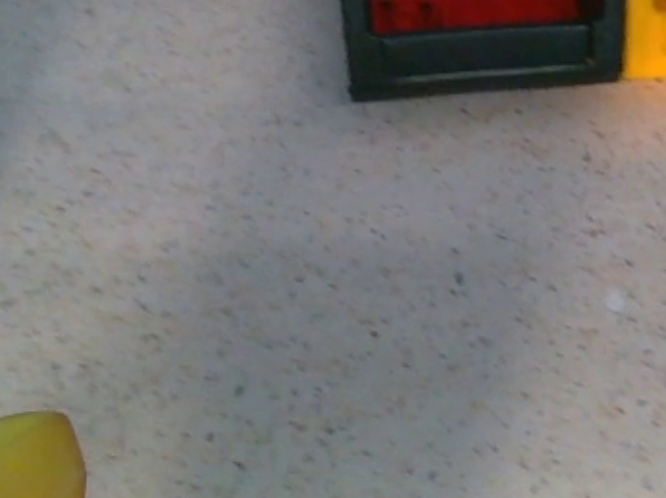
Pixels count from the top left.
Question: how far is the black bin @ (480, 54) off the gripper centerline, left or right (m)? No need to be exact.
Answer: right: 0.01 metres

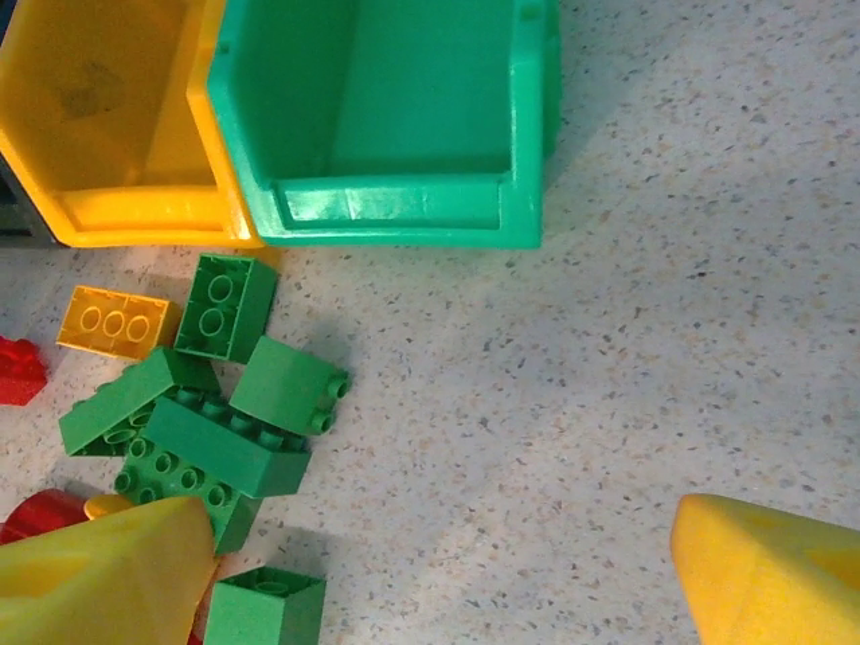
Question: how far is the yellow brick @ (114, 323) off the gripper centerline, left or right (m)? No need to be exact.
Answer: left: 0.16 metres

